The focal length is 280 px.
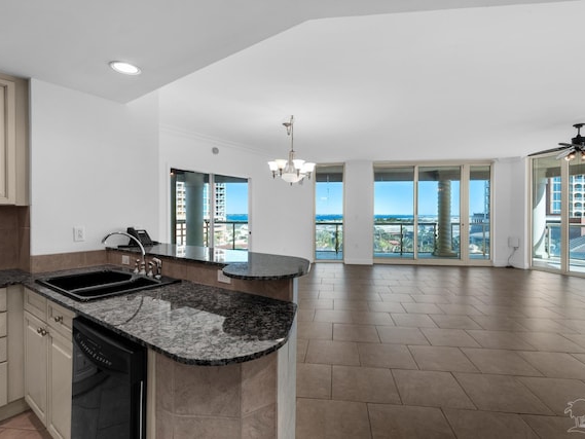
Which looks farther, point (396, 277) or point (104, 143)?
point (396, 277)

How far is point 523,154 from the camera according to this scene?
6.10 meters

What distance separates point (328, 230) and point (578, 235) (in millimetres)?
5176

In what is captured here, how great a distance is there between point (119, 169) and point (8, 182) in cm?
71

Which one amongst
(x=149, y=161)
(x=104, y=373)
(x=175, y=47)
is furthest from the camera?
(x=149, y=161)

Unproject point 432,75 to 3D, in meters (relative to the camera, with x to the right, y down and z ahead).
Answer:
(1.34, -1.38, 2.68)

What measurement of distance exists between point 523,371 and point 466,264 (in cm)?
516

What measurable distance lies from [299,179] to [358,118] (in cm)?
122

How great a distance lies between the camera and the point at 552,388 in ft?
6.75

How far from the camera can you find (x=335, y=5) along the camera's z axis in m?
1.33

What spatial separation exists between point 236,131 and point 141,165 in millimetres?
2170

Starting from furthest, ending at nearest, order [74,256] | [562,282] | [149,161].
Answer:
[562,282] > [149,161] > [74,256]

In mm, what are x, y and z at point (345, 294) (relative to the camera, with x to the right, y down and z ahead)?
(848, 1179, 4451)

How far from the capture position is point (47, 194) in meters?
2.20

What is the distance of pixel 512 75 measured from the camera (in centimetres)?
266

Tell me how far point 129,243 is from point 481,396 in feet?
9.97

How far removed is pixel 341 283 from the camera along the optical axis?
17.0 feet

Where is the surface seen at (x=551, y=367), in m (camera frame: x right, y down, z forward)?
(2.18, 1.24, 2.32)

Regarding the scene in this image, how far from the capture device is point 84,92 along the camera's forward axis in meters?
2.34

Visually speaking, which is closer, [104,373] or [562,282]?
[104,373]

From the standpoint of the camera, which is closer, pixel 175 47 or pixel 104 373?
pixel 104 373

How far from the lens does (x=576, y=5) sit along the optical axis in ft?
5.76

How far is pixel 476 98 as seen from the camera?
320 cm
